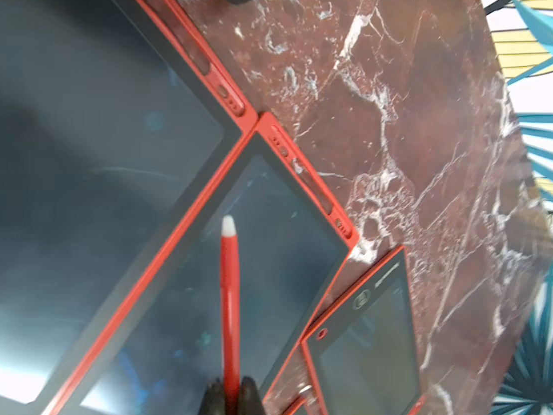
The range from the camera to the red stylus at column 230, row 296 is 7.9 centimetres.
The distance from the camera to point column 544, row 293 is 73.9 centimetres.
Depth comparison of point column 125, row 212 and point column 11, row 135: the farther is point column 125, row 212.
